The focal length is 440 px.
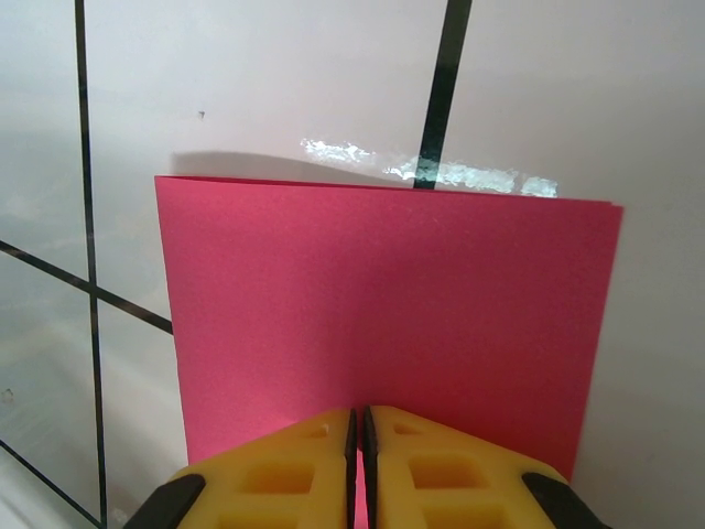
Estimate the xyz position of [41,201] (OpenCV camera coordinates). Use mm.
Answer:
(-100, -22, 138)

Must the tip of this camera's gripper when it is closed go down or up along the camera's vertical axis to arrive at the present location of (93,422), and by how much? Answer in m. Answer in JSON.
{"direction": "down", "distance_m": 0.020}

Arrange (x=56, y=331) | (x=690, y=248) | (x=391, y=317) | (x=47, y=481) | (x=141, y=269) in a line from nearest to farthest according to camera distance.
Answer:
1. (x=690, y=248)
2. (x=391, y=317)
3. (x=141, y=269)
4. (x=56, y=331)
5. (x=47, y=481)

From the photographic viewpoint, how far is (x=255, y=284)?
0.096 meters

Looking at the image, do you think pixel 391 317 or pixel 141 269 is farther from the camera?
pixel 141 269

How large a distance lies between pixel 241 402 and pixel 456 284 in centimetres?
6.3

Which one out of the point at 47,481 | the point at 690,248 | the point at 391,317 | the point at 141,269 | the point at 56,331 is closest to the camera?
the point at 690,248

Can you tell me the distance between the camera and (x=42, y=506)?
0.626 feet

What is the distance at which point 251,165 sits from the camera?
9.5cm

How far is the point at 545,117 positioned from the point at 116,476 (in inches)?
6.82

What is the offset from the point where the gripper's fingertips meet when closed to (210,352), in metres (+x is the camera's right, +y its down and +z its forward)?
(-0.037, -0.014, 0.015)

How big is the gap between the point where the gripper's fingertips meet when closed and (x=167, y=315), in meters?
0.063

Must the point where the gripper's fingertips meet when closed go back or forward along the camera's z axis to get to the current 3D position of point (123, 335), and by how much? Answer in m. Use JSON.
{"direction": "forward", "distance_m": 0.039}

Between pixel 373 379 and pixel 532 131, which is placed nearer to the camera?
pixel 532 131

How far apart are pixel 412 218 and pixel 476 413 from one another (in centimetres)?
3.8

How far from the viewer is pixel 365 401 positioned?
0.295ft

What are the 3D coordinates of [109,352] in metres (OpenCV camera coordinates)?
(-0.078, 0.027, 0.138)

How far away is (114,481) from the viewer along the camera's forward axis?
15.5 cm

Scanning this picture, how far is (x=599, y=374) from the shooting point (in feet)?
0.228

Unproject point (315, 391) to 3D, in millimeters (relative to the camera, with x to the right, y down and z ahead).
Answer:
(-8, 27, 95)

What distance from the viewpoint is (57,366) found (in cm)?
15.7

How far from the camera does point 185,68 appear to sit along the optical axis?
0.098m

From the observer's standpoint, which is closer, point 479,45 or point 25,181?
point 479,45

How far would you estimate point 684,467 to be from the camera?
0.067 meters

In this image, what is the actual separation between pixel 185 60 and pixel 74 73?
43 millimetres

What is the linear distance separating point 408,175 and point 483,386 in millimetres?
40

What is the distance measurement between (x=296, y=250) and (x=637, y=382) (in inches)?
2.50
